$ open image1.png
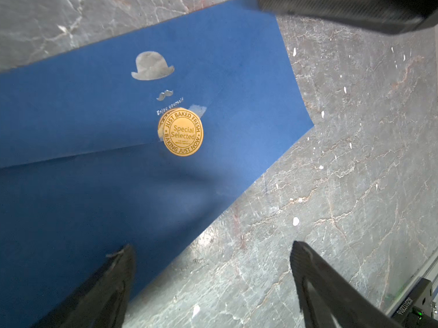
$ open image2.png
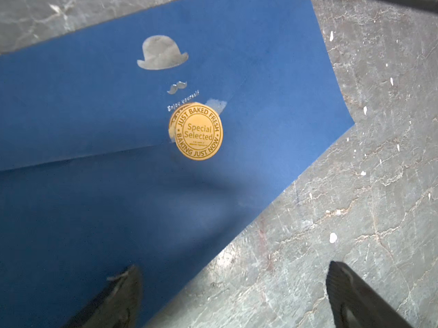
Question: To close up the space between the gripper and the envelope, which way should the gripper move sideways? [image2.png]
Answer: left

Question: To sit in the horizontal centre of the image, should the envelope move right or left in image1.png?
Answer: right

